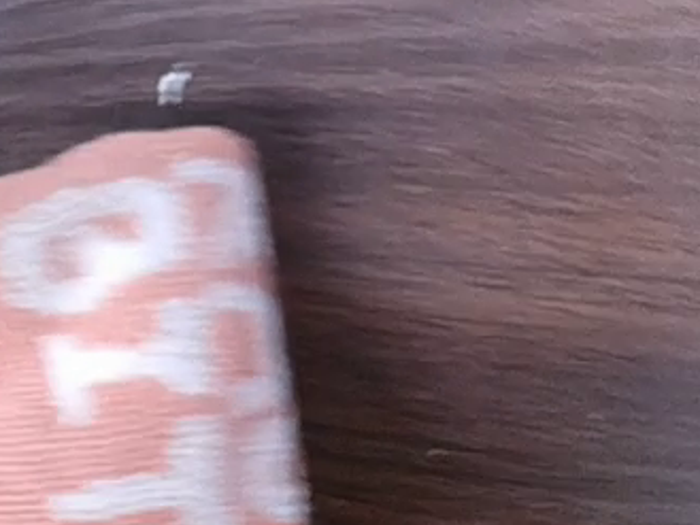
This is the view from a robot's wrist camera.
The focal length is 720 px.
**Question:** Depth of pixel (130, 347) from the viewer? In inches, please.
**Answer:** Roughly 3.9 inches from the viewpoint.

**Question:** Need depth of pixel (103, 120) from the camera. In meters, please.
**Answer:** 0.130 meters from the camera.

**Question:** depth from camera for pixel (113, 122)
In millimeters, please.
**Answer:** Close to 130 millimeters.

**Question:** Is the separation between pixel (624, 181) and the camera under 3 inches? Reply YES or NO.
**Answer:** NO

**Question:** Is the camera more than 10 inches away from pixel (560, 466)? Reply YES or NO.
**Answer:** NO

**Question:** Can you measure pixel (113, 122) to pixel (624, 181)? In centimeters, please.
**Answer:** Straight line: 9.3 centimeters.

